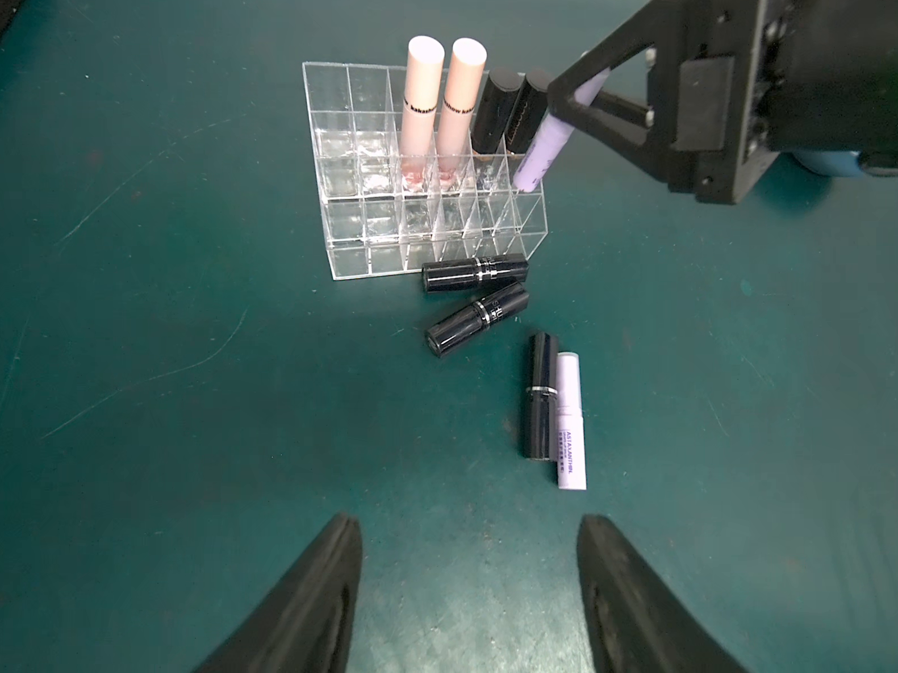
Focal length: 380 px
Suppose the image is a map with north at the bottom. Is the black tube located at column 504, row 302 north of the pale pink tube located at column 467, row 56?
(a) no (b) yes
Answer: b
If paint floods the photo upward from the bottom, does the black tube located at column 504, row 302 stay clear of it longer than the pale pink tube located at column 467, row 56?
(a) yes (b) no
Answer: b
